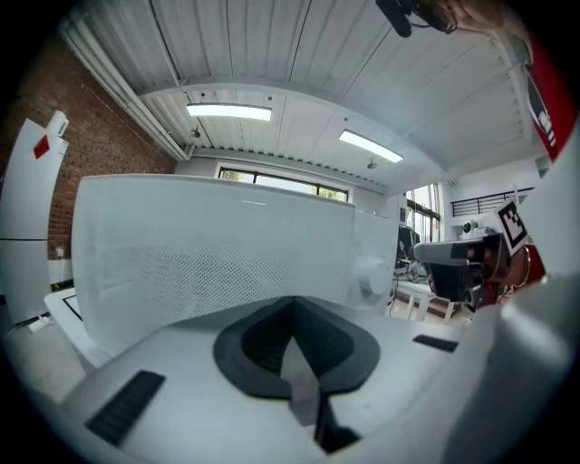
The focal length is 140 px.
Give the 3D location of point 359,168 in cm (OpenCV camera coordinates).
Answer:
(164.5, -154.3, 290.8)

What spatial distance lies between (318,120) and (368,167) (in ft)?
3.961

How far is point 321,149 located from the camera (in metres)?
2.457

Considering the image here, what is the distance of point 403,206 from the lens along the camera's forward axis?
12.578ft

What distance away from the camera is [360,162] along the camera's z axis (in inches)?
105.55

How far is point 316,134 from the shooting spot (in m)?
2.059

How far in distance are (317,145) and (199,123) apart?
2.245 metres

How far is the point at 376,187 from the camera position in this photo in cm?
350.3

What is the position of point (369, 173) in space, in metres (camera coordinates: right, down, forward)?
(2.000, -1.499, 3.050)

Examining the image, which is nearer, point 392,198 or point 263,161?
point 263,161

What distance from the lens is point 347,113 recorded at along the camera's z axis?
1.328m

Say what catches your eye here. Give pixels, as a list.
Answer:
- knob panel [373,273]

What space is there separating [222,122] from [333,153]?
219.0cm

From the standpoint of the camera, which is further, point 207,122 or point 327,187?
point 327,187

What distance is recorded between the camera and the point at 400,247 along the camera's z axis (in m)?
3.301

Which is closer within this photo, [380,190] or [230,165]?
[230,165]

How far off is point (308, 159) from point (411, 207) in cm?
432.5

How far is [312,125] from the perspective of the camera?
1.865 metres
